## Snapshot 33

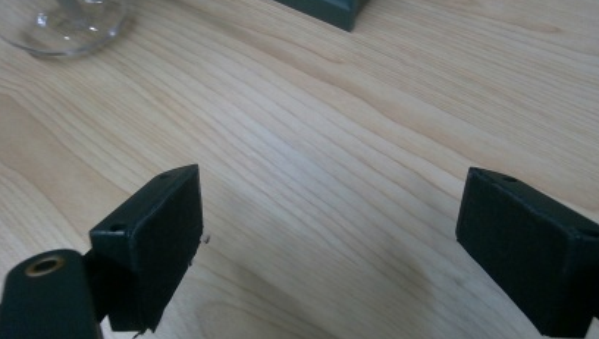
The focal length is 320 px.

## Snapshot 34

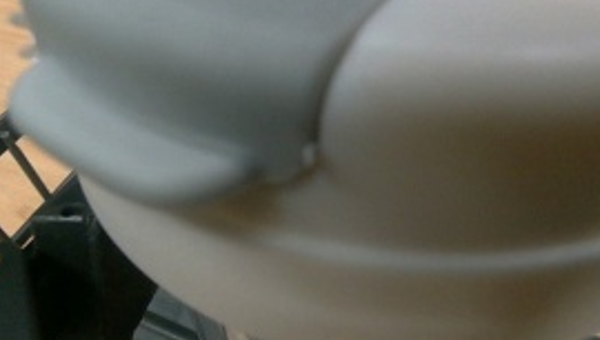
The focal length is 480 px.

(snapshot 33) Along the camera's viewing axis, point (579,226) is 63 mm out.
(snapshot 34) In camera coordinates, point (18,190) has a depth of 262 mm.
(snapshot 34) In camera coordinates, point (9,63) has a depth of 334 mm.
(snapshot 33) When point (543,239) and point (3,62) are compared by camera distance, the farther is point (3,62).
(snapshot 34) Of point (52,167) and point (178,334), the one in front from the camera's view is point (178,334).
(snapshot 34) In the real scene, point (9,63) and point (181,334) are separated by 249 mm, point to point.
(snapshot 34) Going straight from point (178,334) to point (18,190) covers 132 mm.
